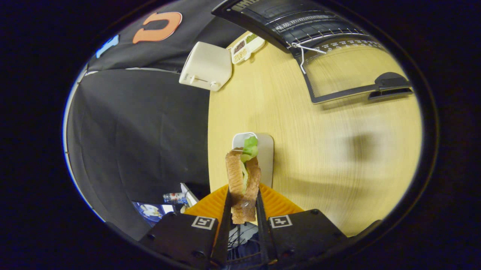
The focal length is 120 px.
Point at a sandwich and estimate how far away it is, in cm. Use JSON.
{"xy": [241, 186], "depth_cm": 11.5}
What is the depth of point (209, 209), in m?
0.080
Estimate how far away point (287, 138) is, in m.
0.218
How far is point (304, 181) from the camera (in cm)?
18.1
